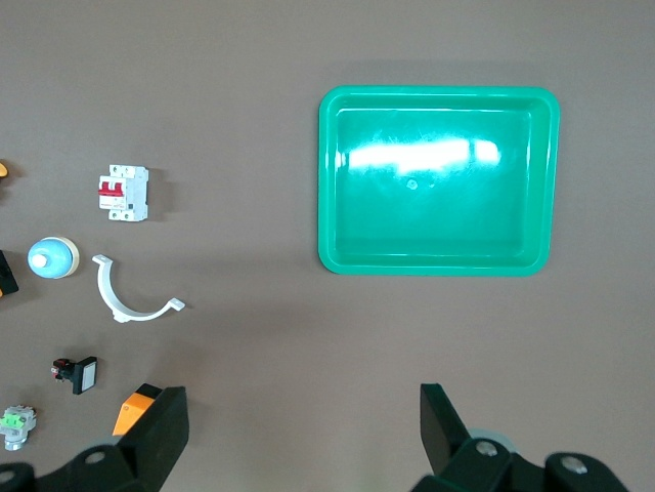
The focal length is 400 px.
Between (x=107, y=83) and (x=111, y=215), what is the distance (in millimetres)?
197

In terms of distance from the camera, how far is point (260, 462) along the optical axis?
650mm

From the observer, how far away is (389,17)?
55.4 centimetres

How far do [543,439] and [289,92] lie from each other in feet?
2.198

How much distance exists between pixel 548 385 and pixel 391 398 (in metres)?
0.247

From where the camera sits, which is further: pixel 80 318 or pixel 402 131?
pixel 80 318

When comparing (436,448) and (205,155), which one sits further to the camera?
(205,155)

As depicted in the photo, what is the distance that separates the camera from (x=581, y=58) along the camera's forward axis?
0.555m

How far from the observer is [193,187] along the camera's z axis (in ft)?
1.945

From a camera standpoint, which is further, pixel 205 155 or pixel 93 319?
pixel 93 319

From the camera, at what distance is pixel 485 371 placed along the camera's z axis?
24.34 inches

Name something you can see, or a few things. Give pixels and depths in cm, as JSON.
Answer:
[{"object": "dome", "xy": [52, 257], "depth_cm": 58.0}]

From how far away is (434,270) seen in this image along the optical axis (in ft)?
1.880

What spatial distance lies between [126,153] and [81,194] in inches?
3.77

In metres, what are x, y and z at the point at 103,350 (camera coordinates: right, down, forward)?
(-0.363, 0.164, 0.630)

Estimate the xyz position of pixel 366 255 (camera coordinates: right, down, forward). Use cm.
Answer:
(5.5, 1.2, 59.5)

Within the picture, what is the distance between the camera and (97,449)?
0.347 feet

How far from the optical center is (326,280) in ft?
1.988
